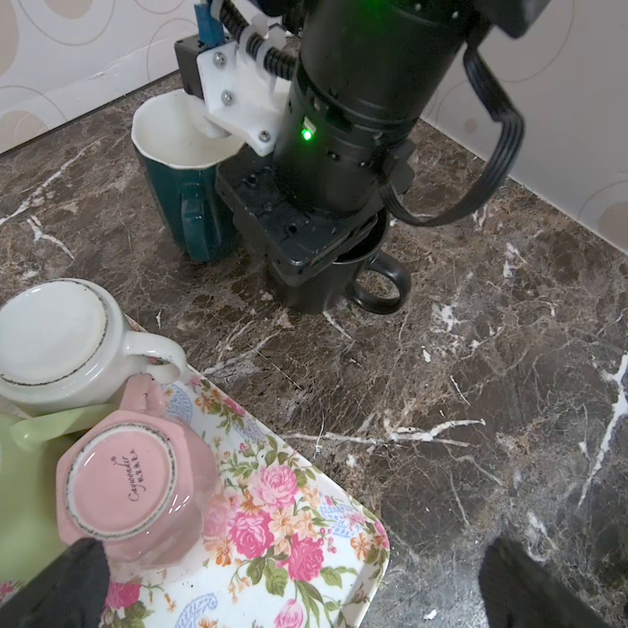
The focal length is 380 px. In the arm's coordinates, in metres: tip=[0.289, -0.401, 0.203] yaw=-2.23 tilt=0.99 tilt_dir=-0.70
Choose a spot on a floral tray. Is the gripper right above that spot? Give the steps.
Floral tray: pixel (284, 594)
Where the gripper would land: (275, 570)
Error right in the picture ≈ 0.005 m
Error up in the picture ≈ -0.014 m
Picture right, in the arm's axes = (cos(yaw), sin(yaw)) = (cos(-2.23), sin(-2.23)) = (-0.612, -0.790)
Picture up, in the arm's axes = (-sin(yaw), cos(yaw)) = (0.790, -0.612)
Move = error right × picture right + error up × picture up = 0.005 × (-0.612, -0.790) + (-0.014) × (0.790, -0.612) = (-0.014, 0.005) m
Goal = tip + move = (0.289, -0.401) + (-0.014, 0.005) = (0.275, -0.396) m
Length of the move = √((-0.014)² + 0.005²) = 0.015 m
Lined up (within 0.02 m)? 0.015 < 0.02, so yes
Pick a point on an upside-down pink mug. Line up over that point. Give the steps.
Upside-down pink mug: pixel (130, 487)
Where the gripper would land: (275, 570)
Error right in the picture ≈ -0.069 m
Error up in the picture ≈ 0.029 m
Picture right, in the arm's axes = (cos(yaw), sin(yaw)) = (cos(-2.23), sin(-2.23)) = (-0.612, -0.790)
Picture up, in the arm's axes = (-sin(yaw), cos(yaw)) = (0.790, -0.612)
Move = error right × picture right + error up × picture up = -0.069 × (-0.612, -0.790) + 0.029 × (0.790, -0.612) = (0.065, 0.037) m
Goal = tip + move = (0.289, -0.401) + (0.065, 0.037) = (0.354, -0.364) m
Length of the move = √(0.065² + 0.037²) = 0.075 m
Already lined up (within 0.02 m)? 0.075 ≥ 0.02, so no
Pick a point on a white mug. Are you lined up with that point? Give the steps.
White mug: pixel (47, 343)
Where the gripper would land: (275, 570)
Error right in the picture ≈ -0.141 m
Error up in the picture ≈ 0.108 m
Picture right, in the arm's axes = (cos(yaw), sin(yaw)) = (cos(-2.23), sin(-2.23)) = (-0.612, -0.790)
Picture up, in the arm's axes = (-sin(yaw), cos(yaw)) = (0.790, -0.612)
Move = error right × picture right + error up × picture up = -0.141 × (-0.612, -0.790) + 0.108 × (0.790, -0.612) = (0.172, 0.045) m
Goal = tip + move = (0.289, -0.401) + (0.172, 0.045) = (0.461, -0.356) m
Length of the move = √(0.172² + 0.045²) = 0.178 m
Lined up (within 0.02 m)? 0.178 ≥ 0.02, so no
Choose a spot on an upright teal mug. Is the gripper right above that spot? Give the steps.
Upright teal mug: pixel (177, 178)
Where the gripper would land: (275, 570)
Error right in the picture ≈ -0.075 m
Error up in the picture ≈ 0.220 m
Picture right, in the arm's axes = (cos(yaw), sin(yaw)) = (cos(-2.23), sin(-2.23)) = (-0.612, -0.790)
Picture up, in the arm's axes = (-sin(yaw), cos(yaw)) = (0.790, -0.612)
Move = error right × picture right + error up × picture up = -0.075 × (-0.612, -0.790) + 0.220 × (0.790, -0.612) = (0.220, -0.075) m
Goal = tip + move = (0.289, -0.401) + (0.220, -0.075) = (0.509, -0.476) m
Length of the move = √(0.220² + (-0.075)²) = 0.232 m
Lined up (within 0.02 m)? 0.232 ≥ 0.02, so no
